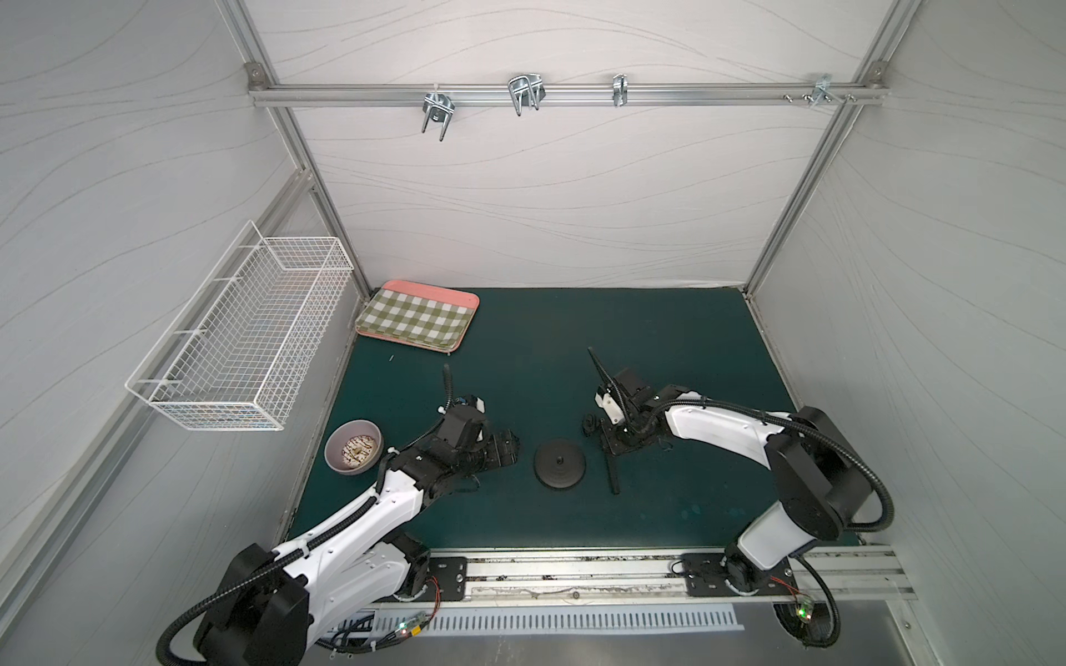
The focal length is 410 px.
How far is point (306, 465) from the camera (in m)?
0.948
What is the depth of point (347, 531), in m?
0.482
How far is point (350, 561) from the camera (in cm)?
48.0
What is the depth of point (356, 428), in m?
0.886
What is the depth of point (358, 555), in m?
0.496
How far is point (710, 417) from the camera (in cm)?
58.0
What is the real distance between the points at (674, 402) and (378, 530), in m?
0.466
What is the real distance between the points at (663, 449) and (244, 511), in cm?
78.8
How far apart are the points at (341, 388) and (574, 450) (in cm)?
60.0
